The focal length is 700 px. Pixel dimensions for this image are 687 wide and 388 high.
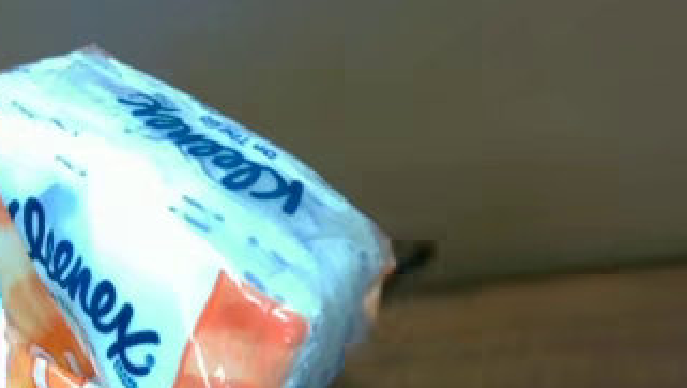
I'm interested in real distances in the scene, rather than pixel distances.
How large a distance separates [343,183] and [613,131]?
10.8 centimetres

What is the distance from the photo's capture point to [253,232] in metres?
0.069

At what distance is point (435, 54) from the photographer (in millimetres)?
257

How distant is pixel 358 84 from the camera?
0.849 feet

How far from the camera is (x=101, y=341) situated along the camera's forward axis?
6.8 cm

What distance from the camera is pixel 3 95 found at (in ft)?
0.262

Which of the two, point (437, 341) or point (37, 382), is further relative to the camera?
point (437, 341)

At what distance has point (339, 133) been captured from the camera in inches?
10.75

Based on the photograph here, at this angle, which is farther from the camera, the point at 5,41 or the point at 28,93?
the point at 5,41

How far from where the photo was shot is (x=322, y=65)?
9.81 inches

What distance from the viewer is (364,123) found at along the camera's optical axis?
271mm

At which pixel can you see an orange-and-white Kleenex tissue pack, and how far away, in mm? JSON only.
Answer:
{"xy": [155, 277], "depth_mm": 66}

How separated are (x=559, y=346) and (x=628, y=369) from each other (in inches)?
1.05

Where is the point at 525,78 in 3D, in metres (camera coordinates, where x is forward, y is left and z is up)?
(0.273, -0.065, 0.043)

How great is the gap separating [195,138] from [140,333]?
0.024m

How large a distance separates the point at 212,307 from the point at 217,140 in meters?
0.023

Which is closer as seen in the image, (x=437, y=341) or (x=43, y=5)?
(x=43, y=5)

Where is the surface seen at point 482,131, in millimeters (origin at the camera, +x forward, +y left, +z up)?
(287, -52, 24)
